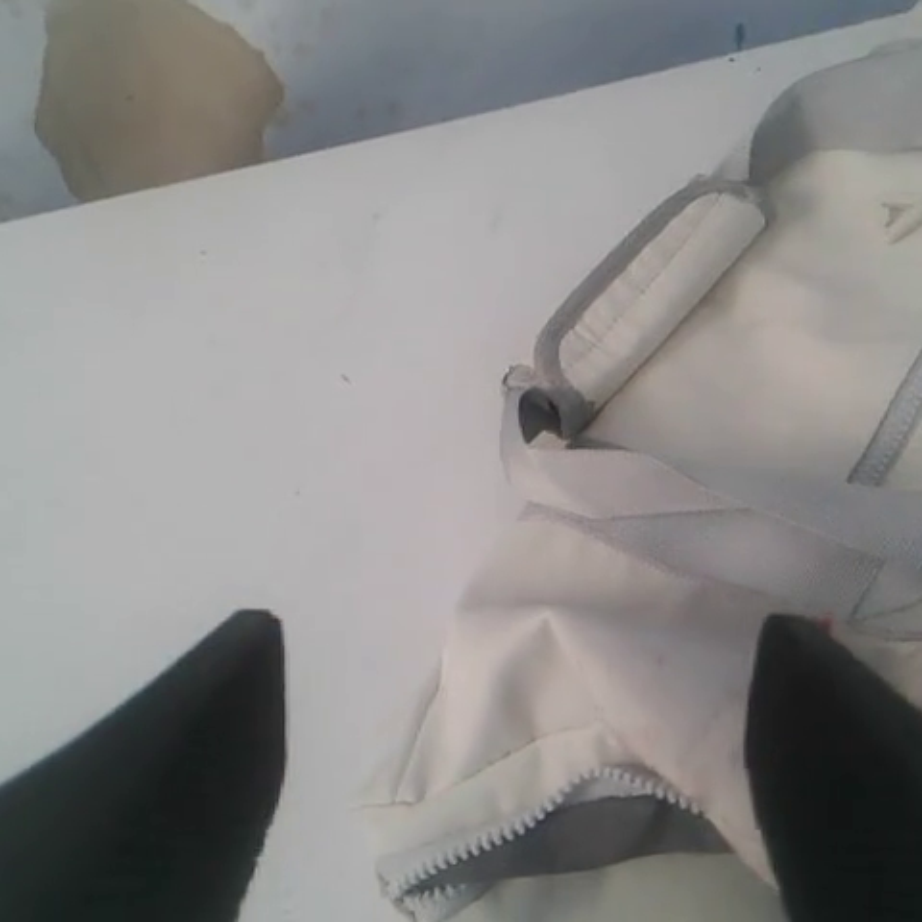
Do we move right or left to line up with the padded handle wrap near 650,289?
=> Measured against the claw, the padded handle wrap near 650,289 lies right.
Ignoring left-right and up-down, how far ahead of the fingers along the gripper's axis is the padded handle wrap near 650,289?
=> Measured along the approach axis, the fingertips are short of the padded handle wrap near 650,289 by 28.5 centimeters.
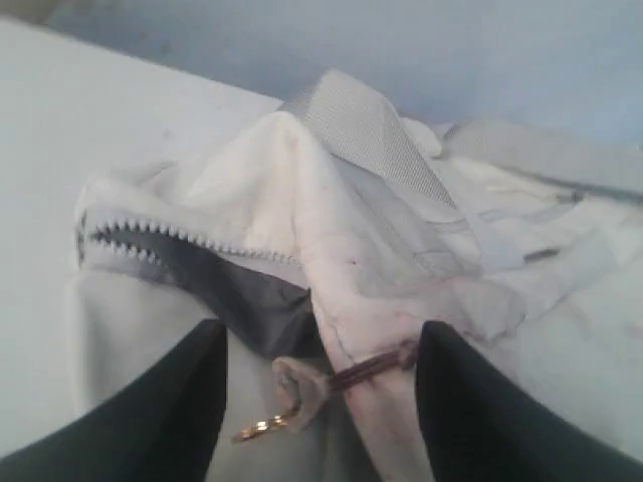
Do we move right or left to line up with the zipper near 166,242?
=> Measured against the claw, the zipper near 166,242 lies left.
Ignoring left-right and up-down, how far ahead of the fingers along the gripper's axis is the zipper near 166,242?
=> Measured along the approach axis, the fingertips are short of the zipper near 166,242 by 6.2 centimeters.
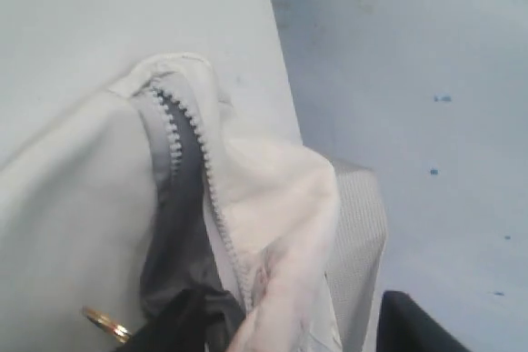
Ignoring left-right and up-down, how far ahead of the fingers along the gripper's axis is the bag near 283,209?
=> Measured along the approach axis, the fingertips are short of the bag near 283,209 by 7.6 centimeters.
